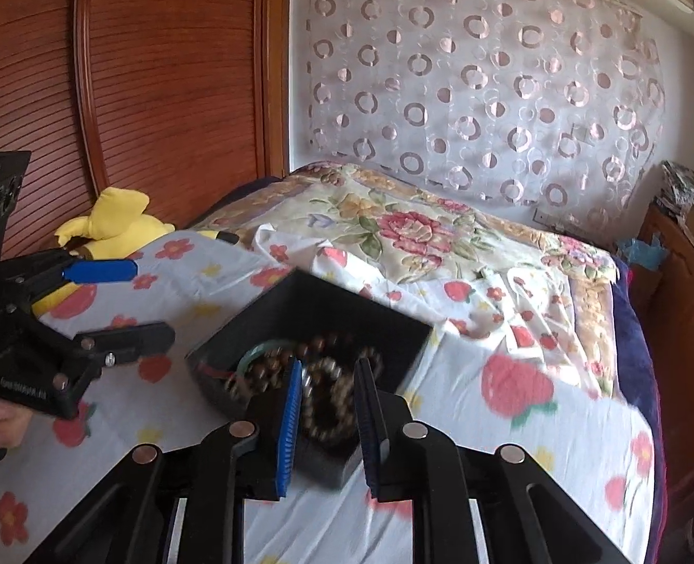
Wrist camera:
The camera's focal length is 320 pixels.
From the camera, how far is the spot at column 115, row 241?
It's about 57.0 cm away.
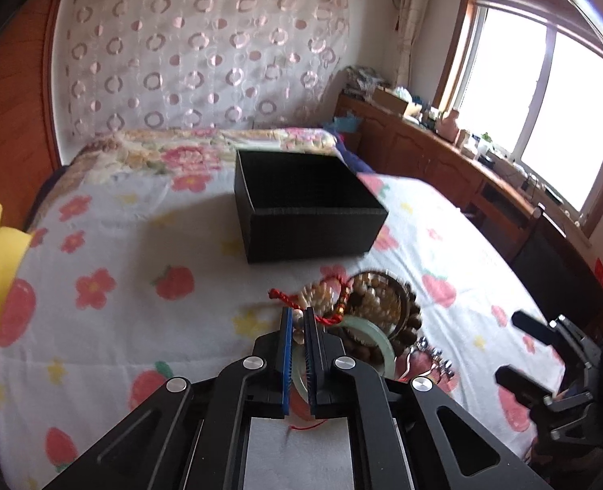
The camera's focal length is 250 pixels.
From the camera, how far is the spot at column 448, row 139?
It's about 139.4 cm away.
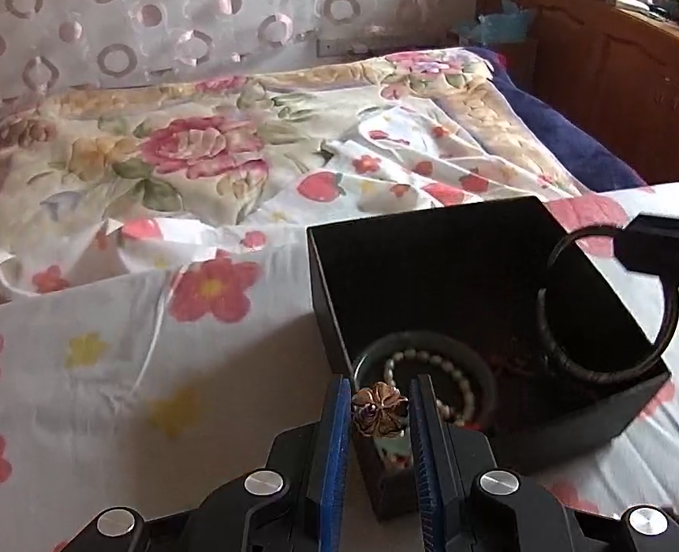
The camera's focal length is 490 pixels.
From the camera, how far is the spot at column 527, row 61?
It's about 166.7 cm away.
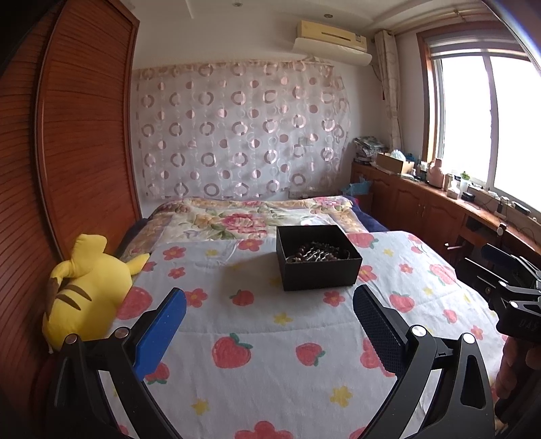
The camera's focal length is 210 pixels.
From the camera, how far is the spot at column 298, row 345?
It's about 23.3 cm away.
